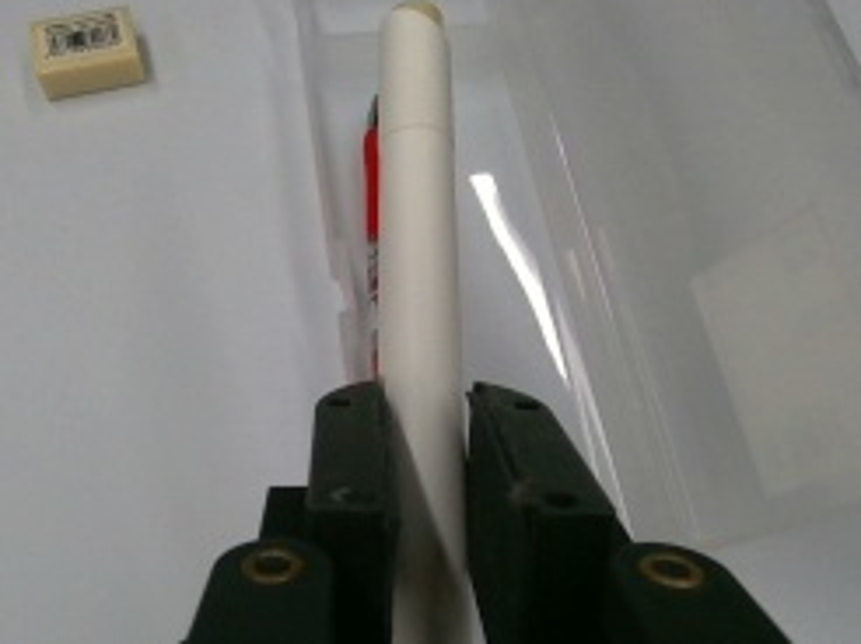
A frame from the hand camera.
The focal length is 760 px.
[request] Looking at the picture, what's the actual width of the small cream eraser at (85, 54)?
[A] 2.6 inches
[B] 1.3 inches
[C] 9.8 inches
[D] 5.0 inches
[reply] [B] 1.3 inches
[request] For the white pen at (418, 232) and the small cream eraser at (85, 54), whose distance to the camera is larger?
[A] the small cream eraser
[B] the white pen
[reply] [A] the small cream eraser
